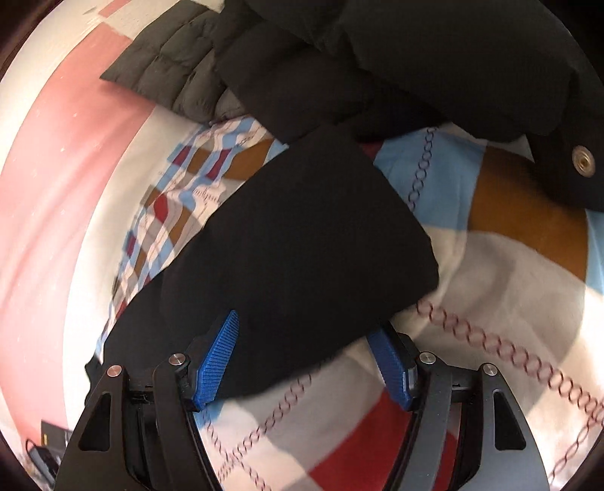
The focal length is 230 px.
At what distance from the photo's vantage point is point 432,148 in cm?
12.1

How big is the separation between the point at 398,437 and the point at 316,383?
0.056 m

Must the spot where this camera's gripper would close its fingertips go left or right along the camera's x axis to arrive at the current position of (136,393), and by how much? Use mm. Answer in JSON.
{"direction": "left", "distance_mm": 60}

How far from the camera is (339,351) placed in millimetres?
112

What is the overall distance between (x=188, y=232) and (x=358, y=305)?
1.031 feet

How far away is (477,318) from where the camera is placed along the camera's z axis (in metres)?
0.076

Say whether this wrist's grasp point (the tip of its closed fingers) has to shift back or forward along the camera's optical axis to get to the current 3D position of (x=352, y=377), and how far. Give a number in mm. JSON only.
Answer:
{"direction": "back", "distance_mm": 24}

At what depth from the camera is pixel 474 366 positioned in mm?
69

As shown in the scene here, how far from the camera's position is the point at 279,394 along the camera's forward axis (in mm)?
123

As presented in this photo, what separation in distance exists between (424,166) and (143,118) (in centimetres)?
72.3

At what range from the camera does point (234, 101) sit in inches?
16.49

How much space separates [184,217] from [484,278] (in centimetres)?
42.2

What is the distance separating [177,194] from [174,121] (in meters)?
0.331

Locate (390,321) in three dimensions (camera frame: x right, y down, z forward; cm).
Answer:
(4.3, 3.2, 10.2)

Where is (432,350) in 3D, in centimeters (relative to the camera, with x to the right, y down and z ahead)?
(5.8, 4.3, 8.4)

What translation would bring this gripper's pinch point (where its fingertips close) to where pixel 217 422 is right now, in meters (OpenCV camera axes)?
(-0.067, 0.096, 0.009)

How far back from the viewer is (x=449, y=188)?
0.107 m

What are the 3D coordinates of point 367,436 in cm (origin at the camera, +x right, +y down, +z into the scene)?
(3.2, 8.9, 8.4)

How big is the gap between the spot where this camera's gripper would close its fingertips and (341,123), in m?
0.144

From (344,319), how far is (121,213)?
0.710 m

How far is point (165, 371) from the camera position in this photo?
0.063 meters

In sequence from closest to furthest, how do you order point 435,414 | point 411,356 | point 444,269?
point 435,414 < point 411,356 < point 444,269

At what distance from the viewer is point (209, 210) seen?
31.1cm

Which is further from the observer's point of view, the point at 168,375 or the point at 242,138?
the point at 242,138

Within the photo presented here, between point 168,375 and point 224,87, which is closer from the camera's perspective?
point 168,375

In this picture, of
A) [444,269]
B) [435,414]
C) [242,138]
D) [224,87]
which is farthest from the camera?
[224,87]

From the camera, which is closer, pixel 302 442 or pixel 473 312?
pixel 473 312
